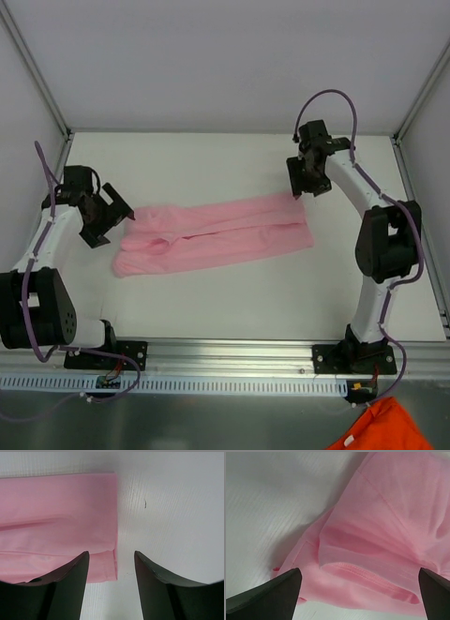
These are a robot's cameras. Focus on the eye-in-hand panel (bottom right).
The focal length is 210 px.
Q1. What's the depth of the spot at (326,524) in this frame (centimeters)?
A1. 21.0

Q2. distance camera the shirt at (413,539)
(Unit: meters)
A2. 0.214

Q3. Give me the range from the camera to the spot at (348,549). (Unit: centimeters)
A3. 21.2

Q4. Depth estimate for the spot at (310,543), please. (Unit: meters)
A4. 0.208

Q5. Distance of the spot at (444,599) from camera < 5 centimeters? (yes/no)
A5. No

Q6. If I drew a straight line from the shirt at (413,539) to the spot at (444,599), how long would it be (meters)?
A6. 0.123

